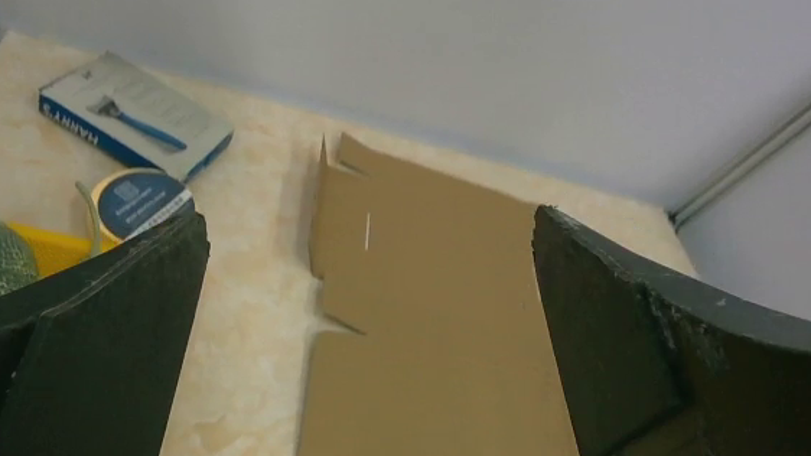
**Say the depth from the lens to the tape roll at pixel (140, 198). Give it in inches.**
22.7

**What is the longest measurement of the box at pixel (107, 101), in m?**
0.197

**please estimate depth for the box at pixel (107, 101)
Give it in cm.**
65.3

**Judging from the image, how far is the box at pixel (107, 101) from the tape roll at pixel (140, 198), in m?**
0.147

